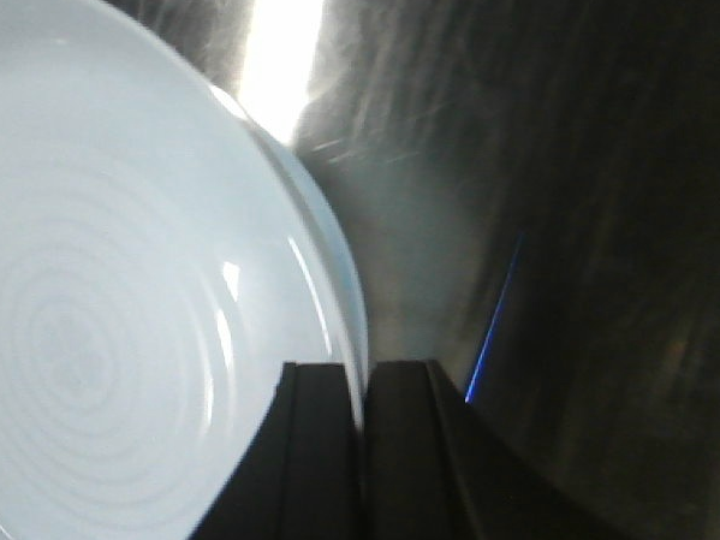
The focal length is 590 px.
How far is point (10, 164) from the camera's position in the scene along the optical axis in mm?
167

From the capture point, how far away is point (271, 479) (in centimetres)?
8.1

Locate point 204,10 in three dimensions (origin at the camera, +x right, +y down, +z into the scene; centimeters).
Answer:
(-6.1, -10.2, 23.2)

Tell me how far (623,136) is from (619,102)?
0.01m

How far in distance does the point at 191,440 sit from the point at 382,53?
0.14 m

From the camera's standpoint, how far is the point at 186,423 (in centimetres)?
17.7

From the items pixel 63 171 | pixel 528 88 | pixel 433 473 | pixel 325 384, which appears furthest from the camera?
pixel 528 88

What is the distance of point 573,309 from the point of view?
0.20 m

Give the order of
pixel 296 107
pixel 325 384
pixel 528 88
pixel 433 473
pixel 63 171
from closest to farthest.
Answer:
pixel 433 473 < pixel 325 384 < pixel 63 171 < pixel 528 88 < pixel 296 107

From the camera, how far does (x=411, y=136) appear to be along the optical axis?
0.21 m

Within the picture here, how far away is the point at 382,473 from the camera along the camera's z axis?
0.08 metres

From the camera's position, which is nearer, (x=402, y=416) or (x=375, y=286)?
(x=402, y=416)

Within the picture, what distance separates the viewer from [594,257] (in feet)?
0.63

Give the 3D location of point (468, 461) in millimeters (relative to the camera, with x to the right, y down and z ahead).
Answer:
(14, 25, 81)

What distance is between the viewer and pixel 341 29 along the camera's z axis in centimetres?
21.8

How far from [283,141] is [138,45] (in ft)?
0.35

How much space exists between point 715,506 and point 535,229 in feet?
0.33

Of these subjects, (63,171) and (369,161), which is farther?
(369,161)

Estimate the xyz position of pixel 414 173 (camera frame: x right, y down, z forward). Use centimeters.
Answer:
(1.9, -3.4, 21.1)

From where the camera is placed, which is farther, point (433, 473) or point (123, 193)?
point (123, 193)

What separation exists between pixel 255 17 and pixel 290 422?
0.18m

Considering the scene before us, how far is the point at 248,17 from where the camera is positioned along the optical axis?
0.23 metres

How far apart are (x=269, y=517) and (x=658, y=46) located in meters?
0.18
